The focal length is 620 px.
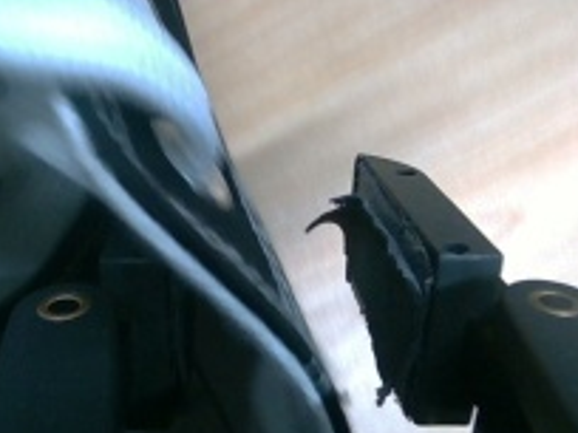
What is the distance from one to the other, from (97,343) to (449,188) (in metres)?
0.11

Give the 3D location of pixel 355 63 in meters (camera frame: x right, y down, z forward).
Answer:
(0.016, -0.037, 0.151)

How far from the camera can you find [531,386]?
2.65 inches

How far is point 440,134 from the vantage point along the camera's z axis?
15.6 centimetres

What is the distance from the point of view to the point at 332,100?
0.486 ft

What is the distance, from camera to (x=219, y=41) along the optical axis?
142 mm

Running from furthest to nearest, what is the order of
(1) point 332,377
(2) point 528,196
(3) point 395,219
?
(2) point 528,196, (1) point 332,377, (3) point 395,219

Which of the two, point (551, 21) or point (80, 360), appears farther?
point (551, 21)

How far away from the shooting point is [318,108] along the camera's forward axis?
0.481 feet

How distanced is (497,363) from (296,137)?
8.0 centimetres

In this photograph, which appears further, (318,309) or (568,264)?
(568,264)

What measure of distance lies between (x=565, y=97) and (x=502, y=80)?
0.73 inches

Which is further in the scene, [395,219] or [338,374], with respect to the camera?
[338,374]

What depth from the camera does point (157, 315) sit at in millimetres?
78

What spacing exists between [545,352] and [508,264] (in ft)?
0.30

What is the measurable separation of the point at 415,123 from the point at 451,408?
3.35 inches

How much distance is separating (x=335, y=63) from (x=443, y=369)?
89 mm

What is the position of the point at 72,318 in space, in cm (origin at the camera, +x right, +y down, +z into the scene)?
(-2.6, 1.2, 7.1)

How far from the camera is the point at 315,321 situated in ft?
0.46

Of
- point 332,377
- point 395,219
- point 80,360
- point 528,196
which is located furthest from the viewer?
point 528,196

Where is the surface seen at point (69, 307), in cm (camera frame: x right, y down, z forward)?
(-2.8, 1.1, 7.5)

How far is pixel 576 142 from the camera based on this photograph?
16.8cm

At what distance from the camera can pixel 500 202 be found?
0.518 ft
